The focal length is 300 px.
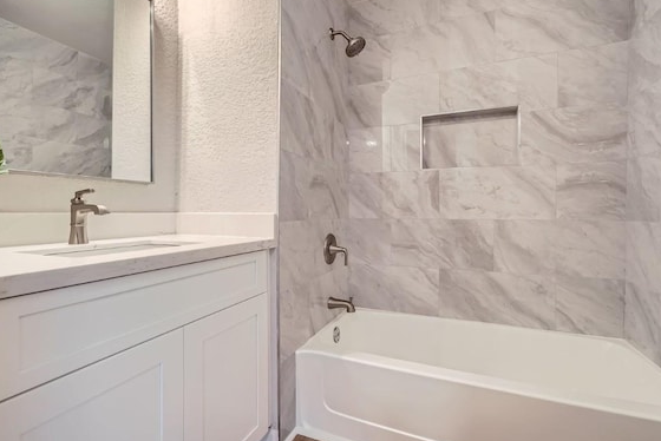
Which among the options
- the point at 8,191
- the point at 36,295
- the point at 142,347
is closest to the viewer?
the point at 36,295

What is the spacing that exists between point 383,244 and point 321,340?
0.76 meters

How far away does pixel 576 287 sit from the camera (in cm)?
161

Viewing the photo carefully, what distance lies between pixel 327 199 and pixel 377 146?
0.55 metres

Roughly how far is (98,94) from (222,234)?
76 centimetres

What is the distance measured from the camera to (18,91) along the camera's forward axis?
3.31 ft

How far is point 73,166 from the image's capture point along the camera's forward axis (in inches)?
45.7

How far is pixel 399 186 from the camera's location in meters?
1.97

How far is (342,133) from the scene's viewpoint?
6.58 ft

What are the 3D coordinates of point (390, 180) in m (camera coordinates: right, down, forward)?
(0.40, -0.27, 1.99)

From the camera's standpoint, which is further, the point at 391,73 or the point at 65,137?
the point at 391,73

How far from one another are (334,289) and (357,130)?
1.08m

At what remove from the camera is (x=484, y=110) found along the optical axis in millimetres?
1767

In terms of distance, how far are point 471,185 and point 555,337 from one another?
36.7 inches

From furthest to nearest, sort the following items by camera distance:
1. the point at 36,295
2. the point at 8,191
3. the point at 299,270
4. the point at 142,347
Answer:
the point at 299,270, the point at 8,191, the point at 142,347, the point at 36,295

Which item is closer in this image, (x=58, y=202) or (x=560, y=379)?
(x=58, y=202)

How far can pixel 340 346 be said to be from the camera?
1732 mm

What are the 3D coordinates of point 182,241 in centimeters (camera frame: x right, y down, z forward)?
(-62, 8, 127)

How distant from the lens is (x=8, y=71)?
0.99 metres

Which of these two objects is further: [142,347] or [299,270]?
[299,270]

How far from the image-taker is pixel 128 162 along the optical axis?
1.36 metres

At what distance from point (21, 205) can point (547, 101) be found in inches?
94.0

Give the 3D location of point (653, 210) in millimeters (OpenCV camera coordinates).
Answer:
(1386, -45, 1280)
